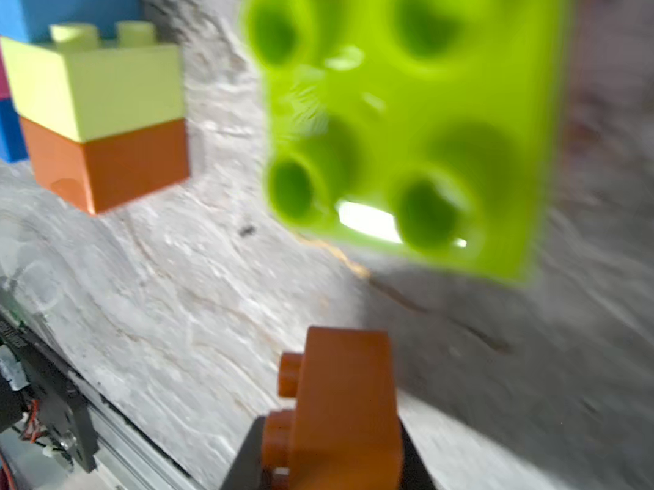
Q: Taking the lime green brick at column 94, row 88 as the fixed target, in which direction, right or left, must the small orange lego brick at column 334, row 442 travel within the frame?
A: left
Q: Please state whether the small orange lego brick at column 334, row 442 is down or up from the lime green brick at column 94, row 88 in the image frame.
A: down
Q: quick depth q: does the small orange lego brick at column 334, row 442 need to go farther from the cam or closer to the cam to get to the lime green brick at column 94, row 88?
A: farther
